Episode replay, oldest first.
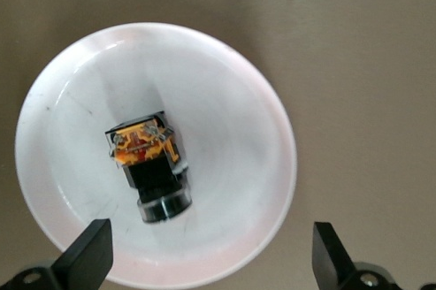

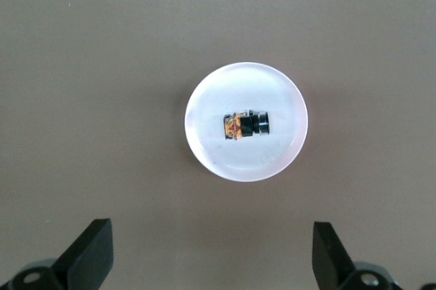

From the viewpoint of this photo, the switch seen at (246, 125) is 501 millimeters away.
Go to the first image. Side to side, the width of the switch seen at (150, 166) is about 38 millimeters.
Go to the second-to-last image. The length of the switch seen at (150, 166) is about 65 millimeters.
